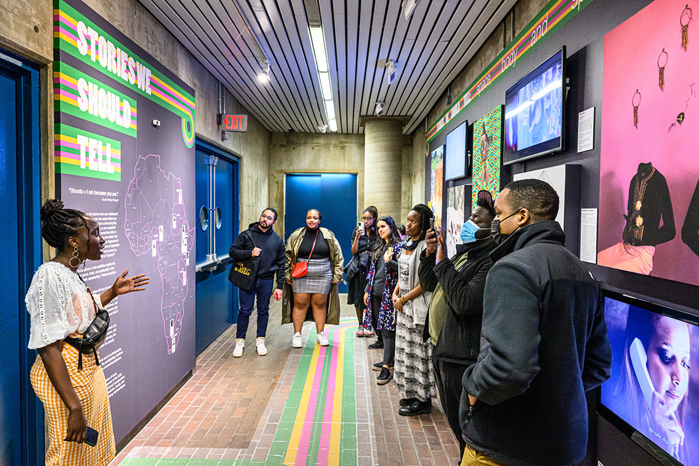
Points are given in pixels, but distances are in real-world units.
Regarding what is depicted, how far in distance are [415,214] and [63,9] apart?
8.38ft

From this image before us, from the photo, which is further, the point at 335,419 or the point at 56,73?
the point at 335,419

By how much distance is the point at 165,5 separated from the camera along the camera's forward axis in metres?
3.32

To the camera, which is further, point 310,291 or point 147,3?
point 310,291

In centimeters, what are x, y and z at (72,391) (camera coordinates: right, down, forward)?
(-116, 66, 168)

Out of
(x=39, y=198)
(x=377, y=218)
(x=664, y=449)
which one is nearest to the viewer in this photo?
(x=664, y=449)

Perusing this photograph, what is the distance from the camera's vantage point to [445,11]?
351cm

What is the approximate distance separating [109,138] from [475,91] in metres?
3.59

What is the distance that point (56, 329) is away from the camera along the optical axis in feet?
5.42

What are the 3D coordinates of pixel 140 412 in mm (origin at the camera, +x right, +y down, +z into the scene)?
(-1589, 1359, 3059)

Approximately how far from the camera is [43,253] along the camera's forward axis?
2244mm

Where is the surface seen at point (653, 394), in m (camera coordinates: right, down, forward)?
(1.24, 0.66, 1.65)

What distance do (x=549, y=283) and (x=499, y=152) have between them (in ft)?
8.63

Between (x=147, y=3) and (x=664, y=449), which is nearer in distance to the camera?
(x=664, y=449)

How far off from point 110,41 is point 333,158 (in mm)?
6763

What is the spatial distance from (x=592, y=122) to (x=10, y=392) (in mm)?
3443

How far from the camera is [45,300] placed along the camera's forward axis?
5.43ft

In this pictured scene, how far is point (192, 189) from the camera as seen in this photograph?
13.8ft

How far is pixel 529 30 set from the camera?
3105mm

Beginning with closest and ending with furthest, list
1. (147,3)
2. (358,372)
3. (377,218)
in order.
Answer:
(147,3), (358,372), (377,218)

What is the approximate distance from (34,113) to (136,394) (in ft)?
6.67

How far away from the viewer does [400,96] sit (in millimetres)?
6203

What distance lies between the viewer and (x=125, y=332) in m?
2.86
